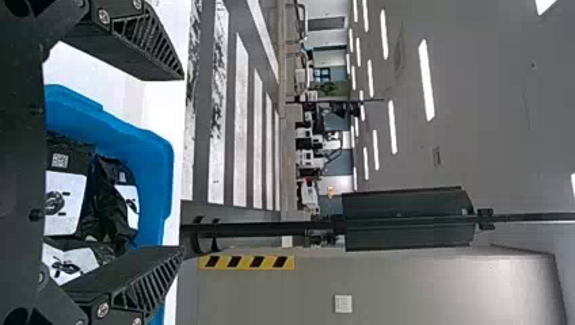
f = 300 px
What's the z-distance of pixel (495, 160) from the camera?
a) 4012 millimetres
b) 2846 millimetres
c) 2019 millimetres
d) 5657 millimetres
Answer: b
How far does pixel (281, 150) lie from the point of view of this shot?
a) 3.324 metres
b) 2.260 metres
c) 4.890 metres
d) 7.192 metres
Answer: d
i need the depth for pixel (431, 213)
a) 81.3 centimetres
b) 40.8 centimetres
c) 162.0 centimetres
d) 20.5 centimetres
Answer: c
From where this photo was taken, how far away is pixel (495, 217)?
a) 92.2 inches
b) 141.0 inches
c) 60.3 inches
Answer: c
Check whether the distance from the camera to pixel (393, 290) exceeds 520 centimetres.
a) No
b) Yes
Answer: a
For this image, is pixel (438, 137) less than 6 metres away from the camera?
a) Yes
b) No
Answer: a
